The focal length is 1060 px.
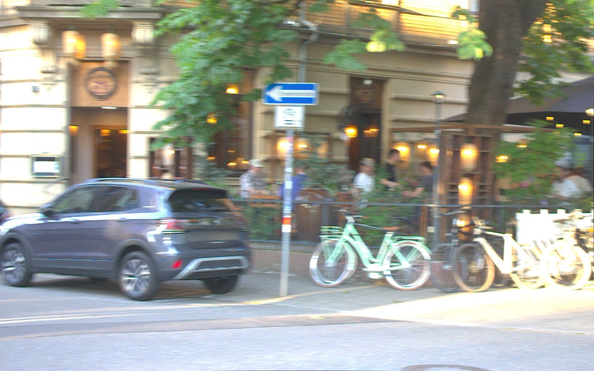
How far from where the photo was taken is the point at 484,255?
603 inches

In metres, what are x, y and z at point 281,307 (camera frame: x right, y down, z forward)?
(-0.18, 1.60, 13.63)

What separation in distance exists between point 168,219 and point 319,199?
3.71 metres

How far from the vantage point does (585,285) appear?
1563 centimetres

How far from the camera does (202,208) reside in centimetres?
1388

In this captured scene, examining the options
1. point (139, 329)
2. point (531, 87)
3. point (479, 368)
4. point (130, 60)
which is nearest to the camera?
point (479, 368)

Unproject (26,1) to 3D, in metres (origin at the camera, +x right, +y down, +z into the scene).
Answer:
(-5.23, -3.50, 20.65)

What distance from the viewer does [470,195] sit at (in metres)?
15.4

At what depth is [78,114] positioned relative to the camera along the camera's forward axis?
2047 centimetres

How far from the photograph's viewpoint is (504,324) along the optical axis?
40.7 ft

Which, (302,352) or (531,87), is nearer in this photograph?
(302,352)

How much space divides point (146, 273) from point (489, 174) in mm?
5399

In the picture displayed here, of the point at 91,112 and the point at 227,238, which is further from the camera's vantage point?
the point at 91,112

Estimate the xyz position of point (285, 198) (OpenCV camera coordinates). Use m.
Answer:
(-0.16, 0.28, 17.61)

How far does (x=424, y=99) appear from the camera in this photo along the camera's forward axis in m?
23.9

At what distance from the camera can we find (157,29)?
63.9 ft

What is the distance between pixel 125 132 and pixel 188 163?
8.89 meters

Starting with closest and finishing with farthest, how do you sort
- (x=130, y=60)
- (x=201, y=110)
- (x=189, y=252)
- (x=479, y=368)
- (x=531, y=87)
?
(x=479, y=368), (x=189, y=252), (x=201, y=110), (x=130, y=60), (x=531, y=87)

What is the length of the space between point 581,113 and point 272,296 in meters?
8.06

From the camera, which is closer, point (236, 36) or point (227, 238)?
point (227, 238)

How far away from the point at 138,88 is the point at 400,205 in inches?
281

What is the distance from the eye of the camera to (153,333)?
34.6 feet

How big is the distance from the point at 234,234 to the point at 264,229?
10.4 feet
